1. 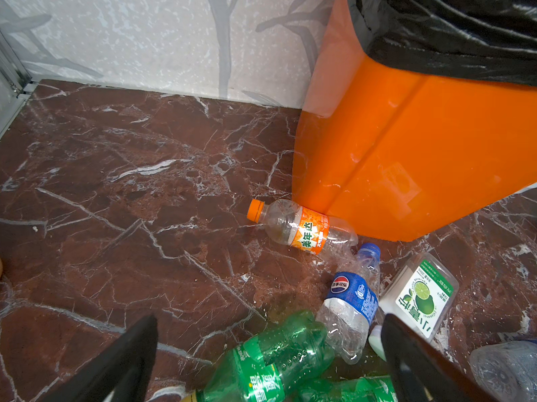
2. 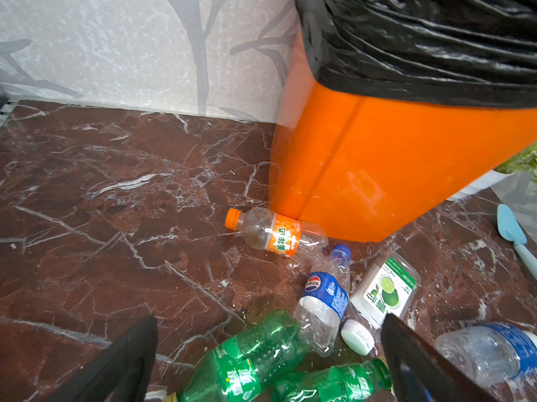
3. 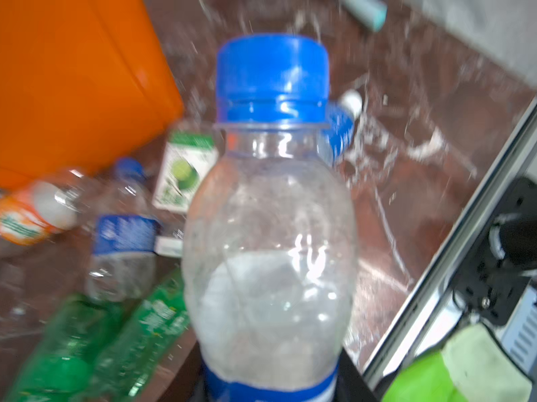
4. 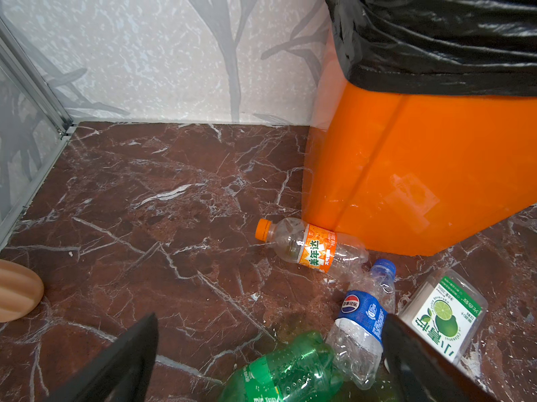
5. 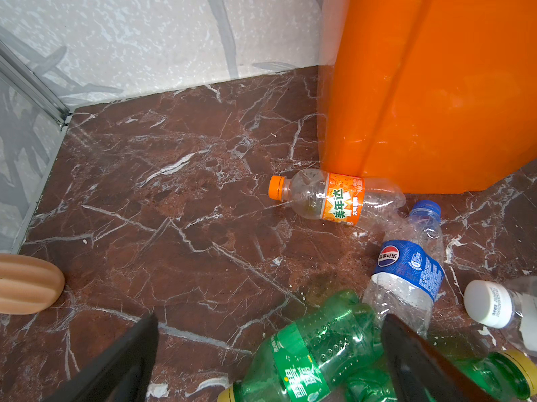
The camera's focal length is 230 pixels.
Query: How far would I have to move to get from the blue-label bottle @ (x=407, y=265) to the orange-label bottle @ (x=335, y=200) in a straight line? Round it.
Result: 4 inches.
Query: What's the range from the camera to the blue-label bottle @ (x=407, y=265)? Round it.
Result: 9 inches.
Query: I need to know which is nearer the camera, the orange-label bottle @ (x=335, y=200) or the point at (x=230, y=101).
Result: The orange-label bottle @ (x=335, y=200).
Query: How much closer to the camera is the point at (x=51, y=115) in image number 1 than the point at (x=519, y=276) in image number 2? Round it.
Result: 3 inches.
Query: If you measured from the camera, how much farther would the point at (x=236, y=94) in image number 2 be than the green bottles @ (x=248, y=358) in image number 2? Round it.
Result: 11 inches.
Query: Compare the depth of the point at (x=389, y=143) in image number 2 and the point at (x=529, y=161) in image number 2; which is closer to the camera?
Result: The point at (x=389, y=143) in image number 2.
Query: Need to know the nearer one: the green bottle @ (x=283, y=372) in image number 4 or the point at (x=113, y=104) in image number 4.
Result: The green bottle @ (x=283, y=372) in image number 4.
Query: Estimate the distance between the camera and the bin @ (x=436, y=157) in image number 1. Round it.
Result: 9 inches.
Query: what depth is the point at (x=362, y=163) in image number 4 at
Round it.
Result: 9 inches.
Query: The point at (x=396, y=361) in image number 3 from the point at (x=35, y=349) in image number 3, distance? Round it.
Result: 16 inches.
